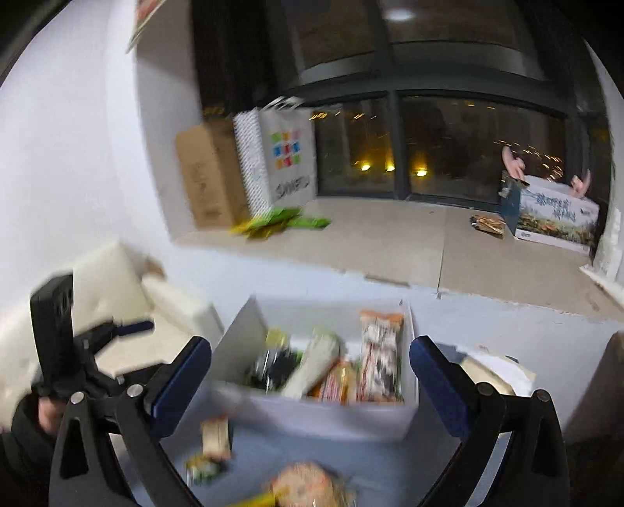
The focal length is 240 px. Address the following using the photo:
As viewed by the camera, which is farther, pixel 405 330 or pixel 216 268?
pixel 216 268

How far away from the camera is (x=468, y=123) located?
554mm

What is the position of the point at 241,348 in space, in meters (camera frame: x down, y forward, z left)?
(0.137, 0.394, 0.114)

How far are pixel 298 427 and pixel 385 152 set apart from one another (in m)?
0.877

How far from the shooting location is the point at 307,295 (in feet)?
1.760

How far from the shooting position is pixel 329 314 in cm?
41.8

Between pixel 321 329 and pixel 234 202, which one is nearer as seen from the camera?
pixel 321 329

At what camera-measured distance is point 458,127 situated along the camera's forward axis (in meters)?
0.583

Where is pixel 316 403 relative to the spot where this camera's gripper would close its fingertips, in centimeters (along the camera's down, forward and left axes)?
(10.9, 10.5, -0.8)

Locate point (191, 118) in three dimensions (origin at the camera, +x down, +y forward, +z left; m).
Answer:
(-0.617, 0.751, 0.471)

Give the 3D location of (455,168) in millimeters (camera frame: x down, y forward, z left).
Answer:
(-354, 666, -515)

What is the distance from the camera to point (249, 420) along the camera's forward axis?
1.023 ft

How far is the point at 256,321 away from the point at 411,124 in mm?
797

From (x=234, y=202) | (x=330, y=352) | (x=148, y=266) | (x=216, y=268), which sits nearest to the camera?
(x=330, y=352)

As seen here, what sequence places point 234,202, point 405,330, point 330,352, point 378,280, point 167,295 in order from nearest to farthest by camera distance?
point 405,330, point 330,352, point 378,280, point 234,202, point 167,295

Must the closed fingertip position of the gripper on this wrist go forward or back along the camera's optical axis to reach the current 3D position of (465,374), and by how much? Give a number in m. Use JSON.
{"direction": "back", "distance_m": 0.058}

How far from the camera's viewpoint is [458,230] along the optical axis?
538 millimetres

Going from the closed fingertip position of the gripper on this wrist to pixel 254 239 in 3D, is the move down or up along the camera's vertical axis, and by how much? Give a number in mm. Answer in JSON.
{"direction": "up", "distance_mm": 124}

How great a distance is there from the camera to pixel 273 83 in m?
1.003

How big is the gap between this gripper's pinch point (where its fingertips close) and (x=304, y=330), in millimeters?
331

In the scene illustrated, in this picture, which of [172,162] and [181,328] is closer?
[172,162]

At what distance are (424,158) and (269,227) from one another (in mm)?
593

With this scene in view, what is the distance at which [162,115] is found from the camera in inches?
25.36

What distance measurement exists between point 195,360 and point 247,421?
0.308m

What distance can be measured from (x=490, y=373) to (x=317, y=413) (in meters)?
0.241

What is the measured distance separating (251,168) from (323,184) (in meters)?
0.360

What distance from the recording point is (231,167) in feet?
2.384
